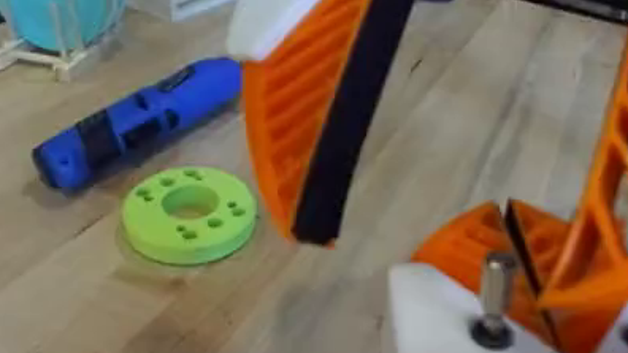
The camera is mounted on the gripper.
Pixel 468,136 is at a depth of 55cm.
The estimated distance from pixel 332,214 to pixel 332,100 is 3cm.
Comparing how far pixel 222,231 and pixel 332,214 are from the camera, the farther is pixel 222,231.
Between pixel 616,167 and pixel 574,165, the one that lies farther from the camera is pixel 574,165.
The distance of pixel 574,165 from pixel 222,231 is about 33cm.
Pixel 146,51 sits 64cm from the camera.
